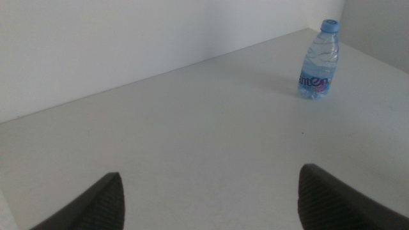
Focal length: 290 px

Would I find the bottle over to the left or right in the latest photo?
Right

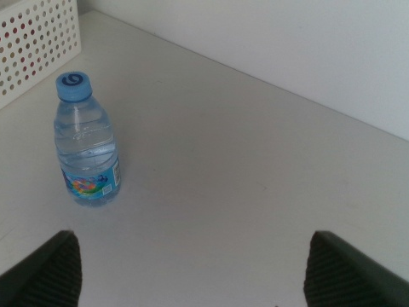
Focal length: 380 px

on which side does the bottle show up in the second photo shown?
Left

